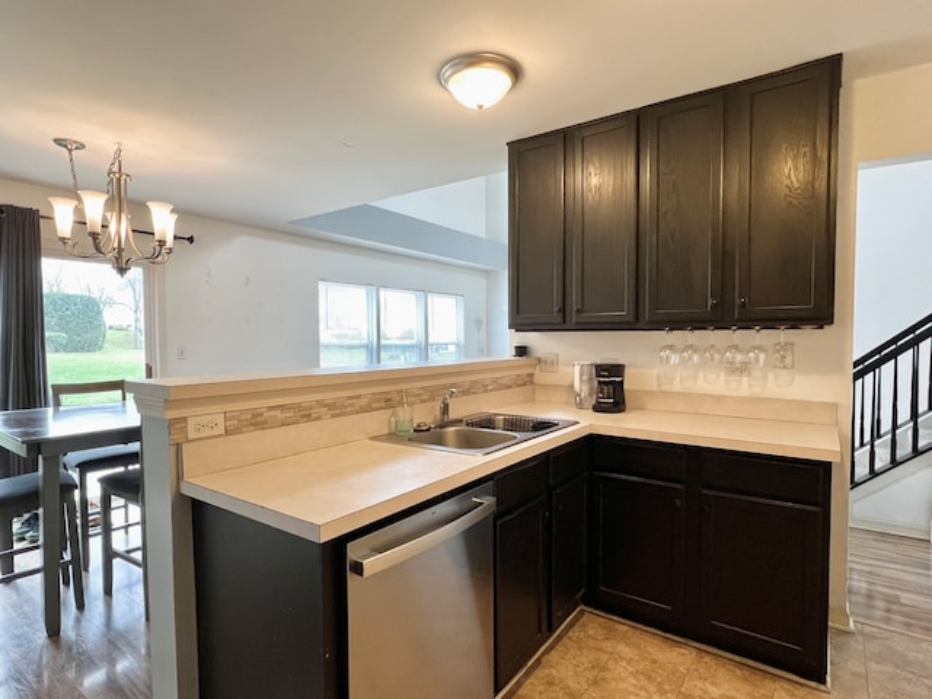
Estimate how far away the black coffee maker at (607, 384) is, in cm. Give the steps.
Edge pixels: (609, 362), (609, 413)
Physical span: about 26.8 cm
Span in the image = 413 - 362 = 51 px
Focal length: about 490 px
Depth = focal length * physical span / span in the image = 490 * 26.8 / 51 = 257.5 cm
